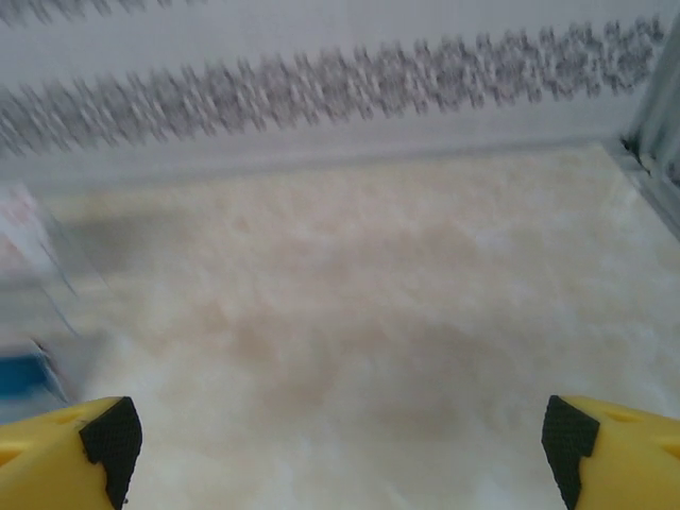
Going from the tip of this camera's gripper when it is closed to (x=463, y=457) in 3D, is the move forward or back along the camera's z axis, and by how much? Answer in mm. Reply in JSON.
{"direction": "forward", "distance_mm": 145}

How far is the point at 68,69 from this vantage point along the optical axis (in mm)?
421

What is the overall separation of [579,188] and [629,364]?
7.44 inches

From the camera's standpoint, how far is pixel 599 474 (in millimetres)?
75

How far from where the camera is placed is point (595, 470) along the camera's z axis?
76mm

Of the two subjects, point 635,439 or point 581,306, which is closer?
point 635,439

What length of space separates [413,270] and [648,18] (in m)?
0.331

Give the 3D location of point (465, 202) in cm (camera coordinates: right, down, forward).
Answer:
(11.9, -5.4, 39.6)

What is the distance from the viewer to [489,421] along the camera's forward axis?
0.825ft

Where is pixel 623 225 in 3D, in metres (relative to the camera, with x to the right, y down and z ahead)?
(0.240, -0.029, 0.351)

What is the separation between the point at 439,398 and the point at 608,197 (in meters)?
0.260

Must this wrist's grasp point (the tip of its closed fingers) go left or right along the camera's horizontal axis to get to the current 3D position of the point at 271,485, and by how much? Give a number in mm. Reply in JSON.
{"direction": "left", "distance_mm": 40}

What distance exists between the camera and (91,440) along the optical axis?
77mm

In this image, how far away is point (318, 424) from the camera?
26.2 cm

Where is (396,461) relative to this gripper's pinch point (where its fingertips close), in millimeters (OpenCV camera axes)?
(32, 82, 148)

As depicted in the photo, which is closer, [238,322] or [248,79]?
[238,322]

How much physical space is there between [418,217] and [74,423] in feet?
1.125

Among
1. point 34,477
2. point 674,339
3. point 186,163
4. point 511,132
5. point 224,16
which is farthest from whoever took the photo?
point 186,163

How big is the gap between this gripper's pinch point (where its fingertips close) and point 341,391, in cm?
19.0

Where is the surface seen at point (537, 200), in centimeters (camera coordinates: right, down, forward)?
(18.3, -5.5, 38.7)

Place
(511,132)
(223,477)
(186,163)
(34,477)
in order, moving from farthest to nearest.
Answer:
(186,163) → (511,132) → (223,477) → (34,477)

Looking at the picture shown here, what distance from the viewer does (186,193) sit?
45.9 centimetres

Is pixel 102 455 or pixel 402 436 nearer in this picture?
pixel 102 455

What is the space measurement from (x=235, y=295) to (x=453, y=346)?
0.581 ft

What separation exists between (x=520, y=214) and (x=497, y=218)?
0.021m

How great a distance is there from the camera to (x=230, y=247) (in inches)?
15.33

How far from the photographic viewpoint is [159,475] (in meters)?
0.251
